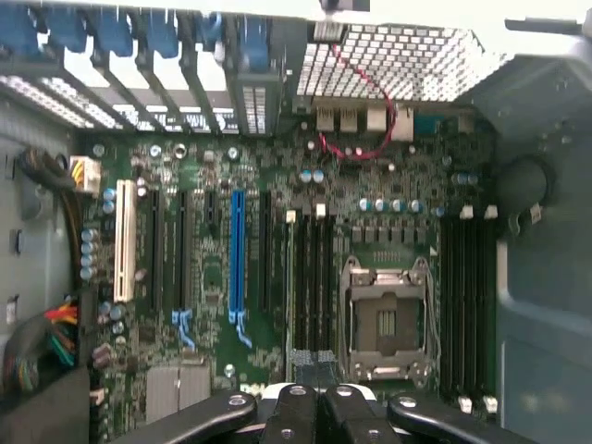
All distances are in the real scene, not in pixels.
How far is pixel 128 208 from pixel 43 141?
0.217 ft

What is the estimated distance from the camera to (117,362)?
268 millimetres

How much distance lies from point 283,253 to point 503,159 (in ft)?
0.620

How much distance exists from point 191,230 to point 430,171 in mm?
194

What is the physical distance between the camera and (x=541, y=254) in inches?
9.87

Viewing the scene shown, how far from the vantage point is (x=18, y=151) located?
8.31 inches

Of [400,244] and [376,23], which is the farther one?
[400,244]

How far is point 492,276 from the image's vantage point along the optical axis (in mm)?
294

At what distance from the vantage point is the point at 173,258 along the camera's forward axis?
273 millimetres

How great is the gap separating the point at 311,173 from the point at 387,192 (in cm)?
6.3

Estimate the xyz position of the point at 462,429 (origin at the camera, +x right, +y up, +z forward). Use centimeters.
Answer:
(3.7, -4.5, 8.0)

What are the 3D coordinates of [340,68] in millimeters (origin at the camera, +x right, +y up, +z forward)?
(26, 91, 209)

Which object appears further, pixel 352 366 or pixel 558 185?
pixel 352 366

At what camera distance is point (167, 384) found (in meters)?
0.263

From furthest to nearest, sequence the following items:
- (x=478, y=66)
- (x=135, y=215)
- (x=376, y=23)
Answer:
(x=135, y=215)
(x=478, y=66)
(x=376, y=23)

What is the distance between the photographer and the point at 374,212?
0.287 m

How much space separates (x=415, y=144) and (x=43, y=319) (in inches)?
11.23

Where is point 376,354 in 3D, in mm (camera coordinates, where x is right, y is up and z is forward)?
(63, -99, 280)

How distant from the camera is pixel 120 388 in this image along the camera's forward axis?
0.267 m

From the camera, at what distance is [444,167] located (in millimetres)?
294

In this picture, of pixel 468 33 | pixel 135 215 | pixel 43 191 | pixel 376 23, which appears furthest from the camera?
pixel 135 215

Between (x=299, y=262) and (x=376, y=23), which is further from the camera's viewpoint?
(x=299, y=262)

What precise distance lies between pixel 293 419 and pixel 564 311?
0.226 meters
